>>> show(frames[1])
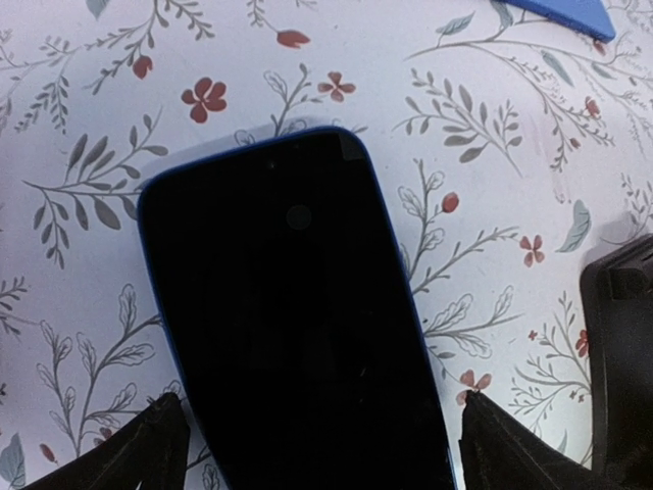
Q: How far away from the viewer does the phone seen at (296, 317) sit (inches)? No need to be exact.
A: about 4 in
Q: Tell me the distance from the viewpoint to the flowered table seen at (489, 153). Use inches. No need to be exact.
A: about 5 in
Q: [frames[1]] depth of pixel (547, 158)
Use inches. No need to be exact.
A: about 5 in
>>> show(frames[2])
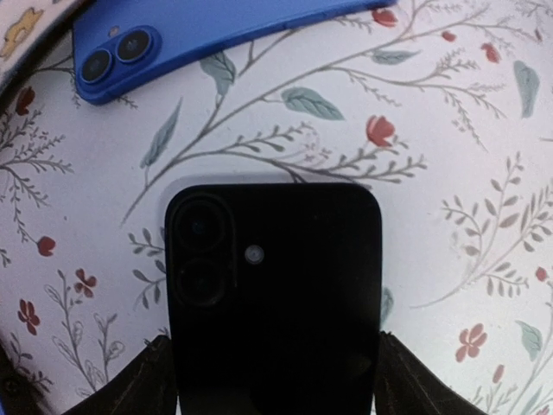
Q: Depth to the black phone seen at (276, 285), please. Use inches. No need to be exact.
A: about 4 in
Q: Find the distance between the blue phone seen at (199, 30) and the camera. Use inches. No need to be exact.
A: about 4 in
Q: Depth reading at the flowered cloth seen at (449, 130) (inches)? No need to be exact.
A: about 4 in
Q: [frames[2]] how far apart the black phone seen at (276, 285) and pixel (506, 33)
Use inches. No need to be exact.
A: about 6 in
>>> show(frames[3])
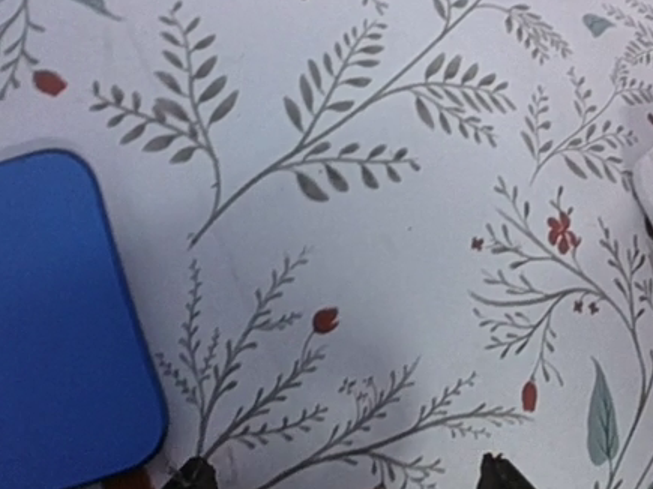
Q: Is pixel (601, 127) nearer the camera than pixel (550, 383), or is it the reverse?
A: pixel (550, 383)
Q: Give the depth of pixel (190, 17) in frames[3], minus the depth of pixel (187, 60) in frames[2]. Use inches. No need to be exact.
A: 1 in
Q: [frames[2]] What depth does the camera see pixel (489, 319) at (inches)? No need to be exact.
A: about 4 in
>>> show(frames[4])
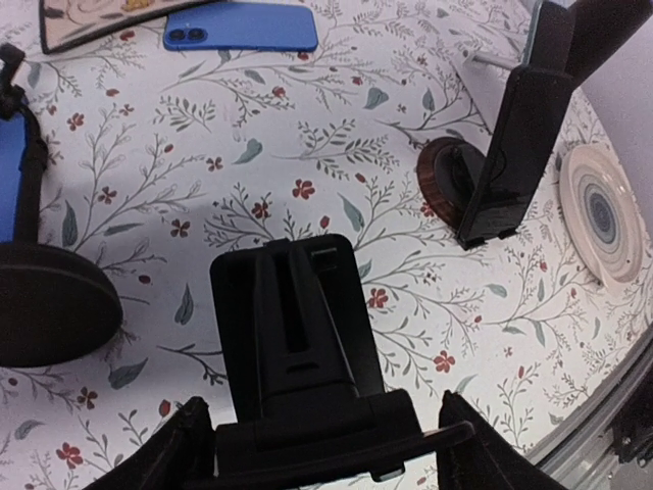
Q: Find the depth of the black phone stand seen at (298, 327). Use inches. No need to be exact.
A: about 4 in
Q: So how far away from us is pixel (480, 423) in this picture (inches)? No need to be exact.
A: about 3 in
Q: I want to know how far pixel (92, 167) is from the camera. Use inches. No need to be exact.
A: about 9 in
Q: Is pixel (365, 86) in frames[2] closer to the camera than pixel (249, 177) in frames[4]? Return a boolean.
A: true
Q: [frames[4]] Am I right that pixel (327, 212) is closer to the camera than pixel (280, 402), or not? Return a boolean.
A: false
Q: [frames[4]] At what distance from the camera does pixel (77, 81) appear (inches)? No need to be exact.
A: about 9 in
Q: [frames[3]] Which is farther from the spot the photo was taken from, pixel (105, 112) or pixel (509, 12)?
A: pixel (509, 12)
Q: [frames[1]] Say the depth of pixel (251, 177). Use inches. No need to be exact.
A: about 4 in
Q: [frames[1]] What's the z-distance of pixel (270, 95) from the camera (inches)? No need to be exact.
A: about 4 in
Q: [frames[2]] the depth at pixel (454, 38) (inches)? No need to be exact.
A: about 4 in
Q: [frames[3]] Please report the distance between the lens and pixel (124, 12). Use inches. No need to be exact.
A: about 5 in
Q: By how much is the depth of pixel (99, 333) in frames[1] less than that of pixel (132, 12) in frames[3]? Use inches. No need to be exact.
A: 1 in
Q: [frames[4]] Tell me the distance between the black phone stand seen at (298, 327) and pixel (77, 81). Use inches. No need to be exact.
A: about 12 in
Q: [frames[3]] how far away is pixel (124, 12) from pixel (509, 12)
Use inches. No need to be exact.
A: about 5 in
